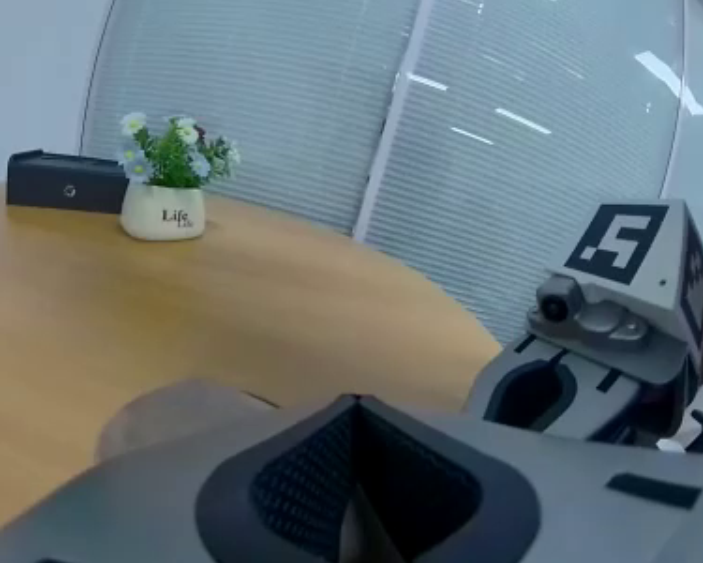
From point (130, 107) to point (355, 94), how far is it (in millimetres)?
791

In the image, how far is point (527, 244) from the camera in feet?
2.793

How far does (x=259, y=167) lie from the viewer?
79.8 cm

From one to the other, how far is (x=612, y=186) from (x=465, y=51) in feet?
2.294

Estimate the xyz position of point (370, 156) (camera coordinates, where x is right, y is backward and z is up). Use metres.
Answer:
(0.055, -0.784, 0.368)

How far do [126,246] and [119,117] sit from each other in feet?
2.857

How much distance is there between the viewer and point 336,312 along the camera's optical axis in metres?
0.329

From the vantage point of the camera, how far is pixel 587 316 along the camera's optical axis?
0.130 m

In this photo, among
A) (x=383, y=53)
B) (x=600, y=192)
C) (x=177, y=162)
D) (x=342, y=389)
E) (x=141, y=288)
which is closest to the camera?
(x=342, y=389)

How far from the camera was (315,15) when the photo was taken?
2.079ft

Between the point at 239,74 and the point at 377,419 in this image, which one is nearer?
the point at 377,419

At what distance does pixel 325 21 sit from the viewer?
0.640 m

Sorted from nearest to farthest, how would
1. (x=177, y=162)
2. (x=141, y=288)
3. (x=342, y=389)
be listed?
(x=342, y=389), (x=141, y=288), (x=177, y=162)

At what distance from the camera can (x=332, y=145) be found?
77.4cm

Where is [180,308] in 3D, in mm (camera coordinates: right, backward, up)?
(-161, -245, -28)

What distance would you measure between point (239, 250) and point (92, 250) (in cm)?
20.6

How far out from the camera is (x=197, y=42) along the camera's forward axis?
0.659 m

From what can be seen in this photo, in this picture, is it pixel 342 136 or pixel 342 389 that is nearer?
pixel 342 389

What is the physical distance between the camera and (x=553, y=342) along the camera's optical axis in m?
0.151

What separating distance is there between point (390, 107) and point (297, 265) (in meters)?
0.587

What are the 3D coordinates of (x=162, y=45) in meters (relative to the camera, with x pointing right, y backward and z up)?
(-0.643, -0.657, 0.779)

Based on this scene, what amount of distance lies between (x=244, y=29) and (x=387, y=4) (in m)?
0.443

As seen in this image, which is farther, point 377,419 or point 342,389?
point 342,389
